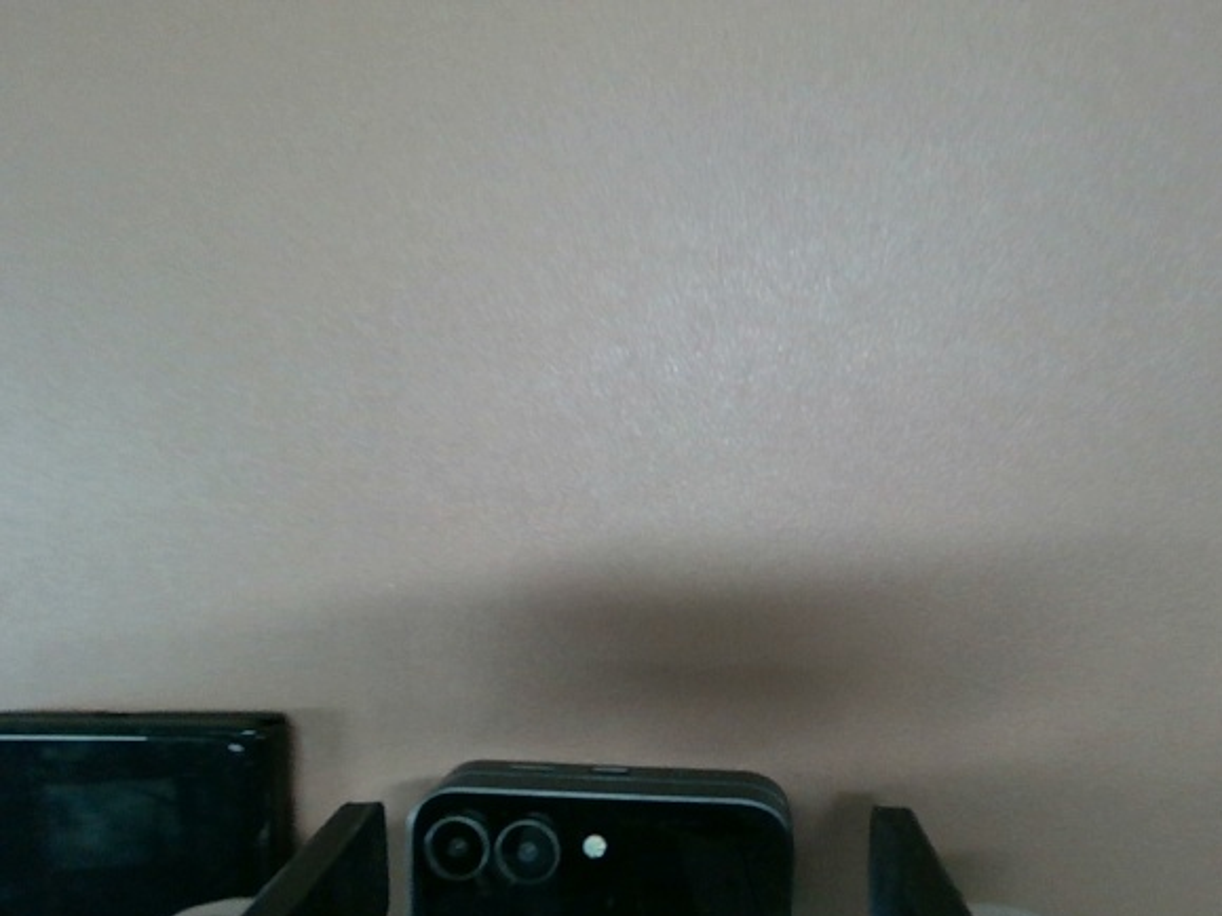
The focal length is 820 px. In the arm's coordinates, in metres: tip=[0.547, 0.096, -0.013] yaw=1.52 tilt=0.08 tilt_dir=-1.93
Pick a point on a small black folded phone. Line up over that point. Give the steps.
Small black folded phone: pixel (602, 887)
Where the gripper would land: (630, 825)
Offset right in the image: about -0.003 m
Offset up in the image: about -0.004 m
Image right, in the arm's axes = (cos(yaw), sin(yaw)) = (cos(1.52), sin(1.52)) = (0.051, 0.999)
Image up, in the arm's axes = (-sin(yaw), cos(yaw)) = (-0.999, 0.051)
Move = offset right * image right + offset up * image up = -0.003 * (0.051, 0.999) + (-0.004) * (-0.999, 0.051) = (0.004, -0.003) m
Goal = tip + move = (0.547, 0.096) + (0.004, -0.003) = (0.551, 0.093) m
Distance to move = sqrt(0.004^2 + (-0.003)^2) = 0.005 m
Lined up before the move (within 0.02 m)? 0.005 < 0.02, so yes
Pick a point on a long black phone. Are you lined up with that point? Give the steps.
Long black phone: pixel (138, 832)
Where the gripper would land: (630, 825)
Offset right in the image: about -0.095 m
Offset up in the image: about 0.003 m
Image right, in the arm's axes = (cos(yaw), sin(yaw)) = (cos(1.52), sin(1.52)) = (0.051, 0.999)
Image up, in the arm's axes = (-sin(yaw), cos(yaw)) = (-0.999, 0.051)
Move = offset right * image right + offset up * image up = -0.095 * (0.051, 0.999) + 0.003 * (-0.999, 0.051) = (-0.008, -0.095) m
Goal = tip + move = (0.547, 0.096) + (-0.008, -0.095) = (0.539, 0.001) m
Distance to move = sqrt((-0.008)^2 + (-0.095)^2) = 0.095 m
Lined up (within 0.02 m)? 0.095 >= 0.02, so no
